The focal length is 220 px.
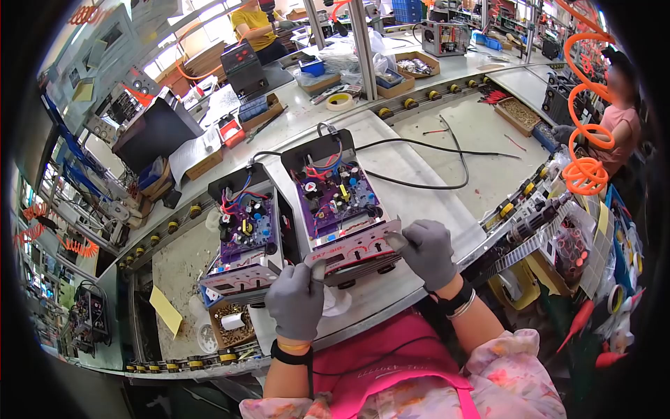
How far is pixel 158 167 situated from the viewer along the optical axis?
28.09 inches

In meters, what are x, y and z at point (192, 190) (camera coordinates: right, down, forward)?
(-0.590, -0.060, 0.729)

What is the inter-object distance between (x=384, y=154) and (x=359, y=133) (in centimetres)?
14.2

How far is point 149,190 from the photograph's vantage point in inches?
27.56

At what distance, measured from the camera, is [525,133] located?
640 millimetres

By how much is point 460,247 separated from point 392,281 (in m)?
0.18

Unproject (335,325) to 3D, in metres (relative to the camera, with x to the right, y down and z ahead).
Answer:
(-0.004, 0.252, 0.402)

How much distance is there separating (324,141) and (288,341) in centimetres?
36.4

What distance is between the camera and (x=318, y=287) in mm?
287

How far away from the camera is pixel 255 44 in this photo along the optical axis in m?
1.19

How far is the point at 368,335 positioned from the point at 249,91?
1.29 metres

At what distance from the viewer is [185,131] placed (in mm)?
767

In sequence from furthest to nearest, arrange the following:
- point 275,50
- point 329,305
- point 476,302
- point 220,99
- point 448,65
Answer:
point 275,50 → point 220,99 → point 448,65 → point 329,305 → point 476,302

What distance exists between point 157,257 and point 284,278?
2.713ft

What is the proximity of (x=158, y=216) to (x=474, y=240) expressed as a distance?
3.819 ft

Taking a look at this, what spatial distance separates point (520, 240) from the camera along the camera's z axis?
0.35 meters

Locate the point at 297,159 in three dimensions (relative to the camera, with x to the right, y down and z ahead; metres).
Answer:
(-0.079, -0.091, 0.415)

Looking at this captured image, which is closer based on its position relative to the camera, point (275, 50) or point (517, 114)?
point (517, 114)

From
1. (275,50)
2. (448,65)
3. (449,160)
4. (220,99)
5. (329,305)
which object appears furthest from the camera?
(275,50)

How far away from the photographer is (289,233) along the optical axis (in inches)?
19.47

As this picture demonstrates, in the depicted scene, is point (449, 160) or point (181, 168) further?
point (181, 168)

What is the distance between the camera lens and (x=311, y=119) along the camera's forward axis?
786mm

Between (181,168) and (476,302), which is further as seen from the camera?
(181,168)
